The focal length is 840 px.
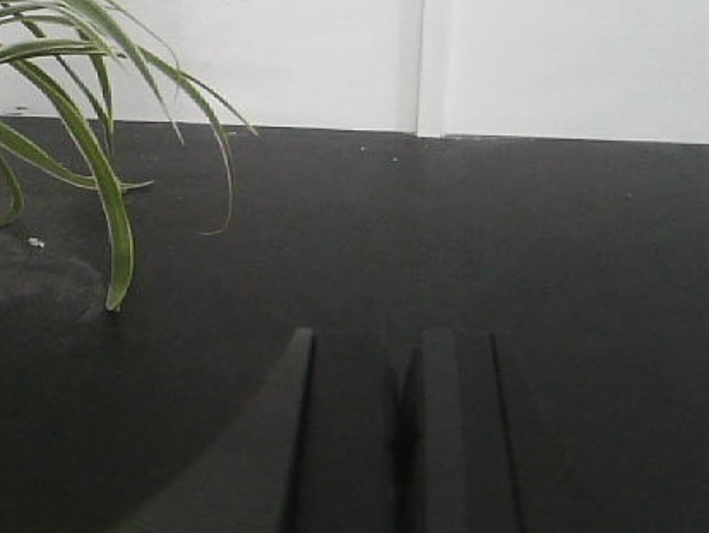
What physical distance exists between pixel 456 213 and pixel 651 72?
30.4 cm

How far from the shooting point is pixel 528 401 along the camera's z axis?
102 millimetres

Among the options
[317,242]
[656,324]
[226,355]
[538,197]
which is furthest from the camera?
[538,197]

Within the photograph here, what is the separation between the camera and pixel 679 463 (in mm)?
394

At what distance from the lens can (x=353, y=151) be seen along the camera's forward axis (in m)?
0.76

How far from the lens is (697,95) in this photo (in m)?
0.82

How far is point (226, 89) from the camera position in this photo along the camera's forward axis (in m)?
0.81

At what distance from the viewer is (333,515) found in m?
0.09

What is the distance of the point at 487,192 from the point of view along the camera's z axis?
2.262 ft

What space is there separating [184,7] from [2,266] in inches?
12.97

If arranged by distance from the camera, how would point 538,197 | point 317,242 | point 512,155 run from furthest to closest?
point 512,155 > point 538,197 > point 317,242

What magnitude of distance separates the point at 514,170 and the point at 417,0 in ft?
0.61

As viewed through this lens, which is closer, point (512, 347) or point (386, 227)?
point (512, 347)

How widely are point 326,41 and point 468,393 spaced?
28.34 inches

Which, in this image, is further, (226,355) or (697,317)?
(697,317)

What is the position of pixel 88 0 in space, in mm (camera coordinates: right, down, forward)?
(-120, -120, 381)

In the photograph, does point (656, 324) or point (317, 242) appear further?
point (317, 242)

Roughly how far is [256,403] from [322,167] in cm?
63.6

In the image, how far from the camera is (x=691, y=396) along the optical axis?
0.44 meters

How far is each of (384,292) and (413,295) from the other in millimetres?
18

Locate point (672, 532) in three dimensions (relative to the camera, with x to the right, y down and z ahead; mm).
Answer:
(131, 108, 356)

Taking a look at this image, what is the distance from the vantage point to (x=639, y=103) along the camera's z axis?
2.690 feet

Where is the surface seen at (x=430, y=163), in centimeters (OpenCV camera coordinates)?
(6.8, -9.1, 74.4)
